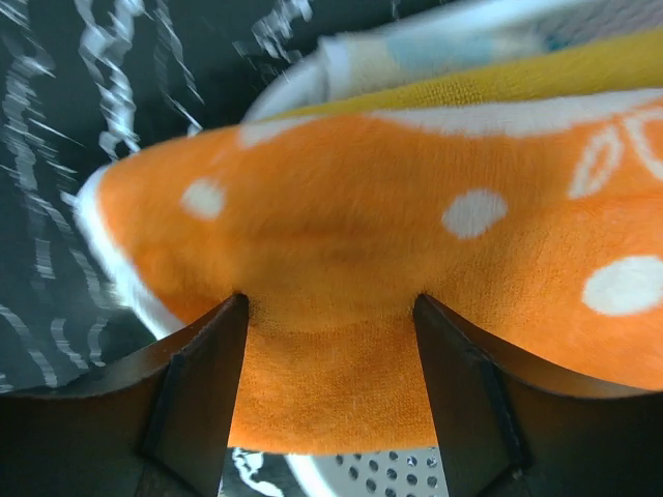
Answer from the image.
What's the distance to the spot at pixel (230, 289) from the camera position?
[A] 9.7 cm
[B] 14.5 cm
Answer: B
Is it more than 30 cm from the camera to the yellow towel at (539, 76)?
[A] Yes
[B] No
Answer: B
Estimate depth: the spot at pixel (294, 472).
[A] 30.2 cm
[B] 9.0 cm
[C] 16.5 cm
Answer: A
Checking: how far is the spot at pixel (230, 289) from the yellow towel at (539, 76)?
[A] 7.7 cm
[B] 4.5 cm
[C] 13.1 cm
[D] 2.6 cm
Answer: C
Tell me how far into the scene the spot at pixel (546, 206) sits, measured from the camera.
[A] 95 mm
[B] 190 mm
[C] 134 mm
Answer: C
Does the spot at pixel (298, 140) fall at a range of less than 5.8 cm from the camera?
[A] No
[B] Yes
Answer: A
